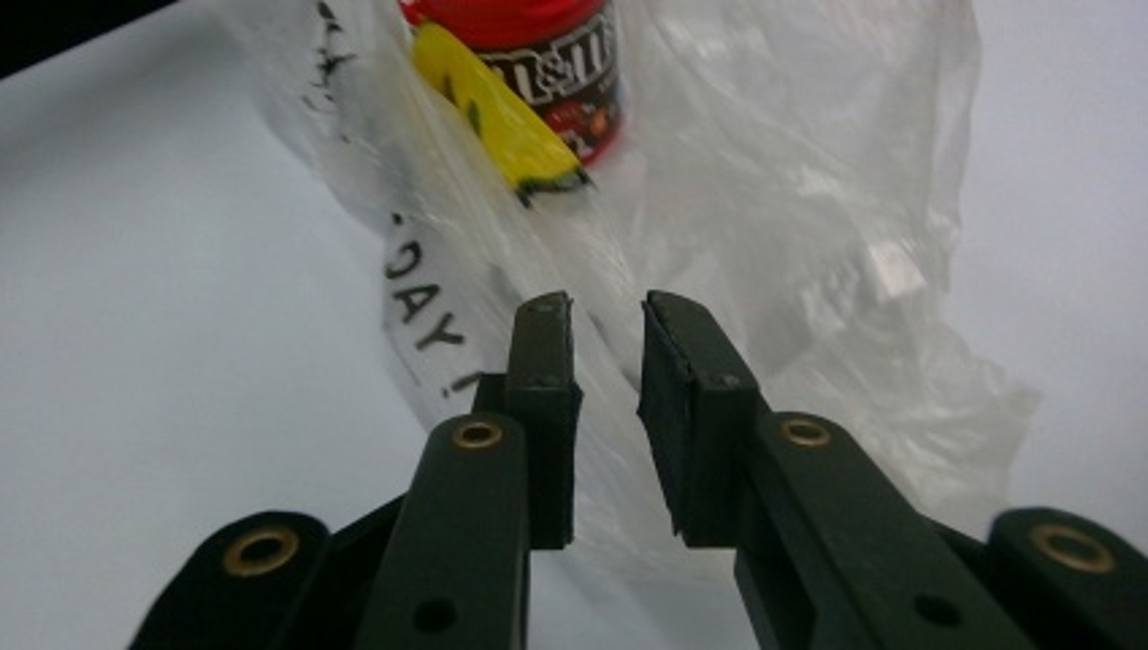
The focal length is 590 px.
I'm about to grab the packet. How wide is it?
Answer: about 1.6 cm
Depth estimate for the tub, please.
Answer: about 18.2 cm
